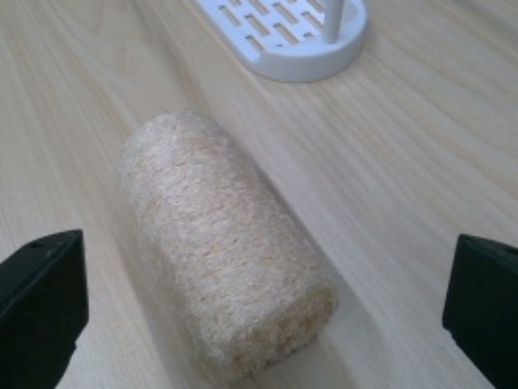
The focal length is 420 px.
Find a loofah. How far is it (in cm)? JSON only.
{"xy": [227, 252], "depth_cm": 11.4}
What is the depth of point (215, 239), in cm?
11.7
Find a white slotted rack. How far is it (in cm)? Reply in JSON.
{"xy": [277, 31], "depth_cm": 22.6}
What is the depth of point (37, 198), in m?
0.19
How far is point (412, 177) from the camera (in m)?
0.18
